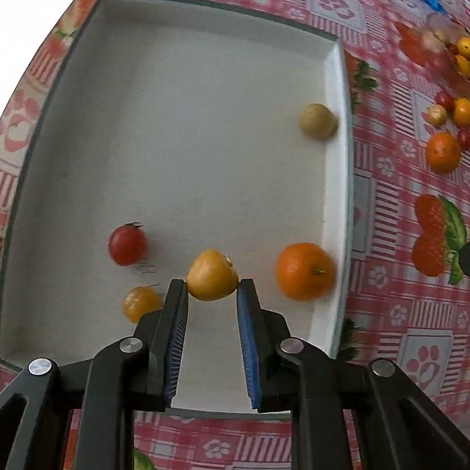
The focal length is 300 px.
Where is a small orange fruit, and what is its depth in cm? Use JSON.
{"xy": [140, 303], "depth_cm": 17.0}
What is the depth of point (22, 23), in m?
0.23
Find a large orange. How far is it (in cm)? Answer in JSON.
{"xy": [305, 270], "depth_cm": 17.5}
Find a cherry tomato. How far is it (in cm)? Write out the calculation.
Location: (127, 244)
Edge pixels: (121, 225), (134, 265)
Apparent size = sqrt((134 - 121)^2 + (265 - 225)^2) = 42 px
Actual size: about 2.5 cm
Distance = focal length * actual size / apparent size = 300 * 2.5 / 42 = 17.9 cm
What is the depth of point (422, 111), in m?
0.26
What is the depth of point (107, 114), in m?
0.21
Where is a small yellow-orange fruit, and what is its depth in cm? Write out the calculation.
Location: (212, 281)
Edge pixels: (199, 254), (221, 299)
Apparent size = sqrt((221 - 199)^2 + (299 - 254)^2) = 50 px
Actual size: about 2.0 cm
Distance = focal length * actual size / apparent size = 300 * 2.0 / 50 = 12.0 cm
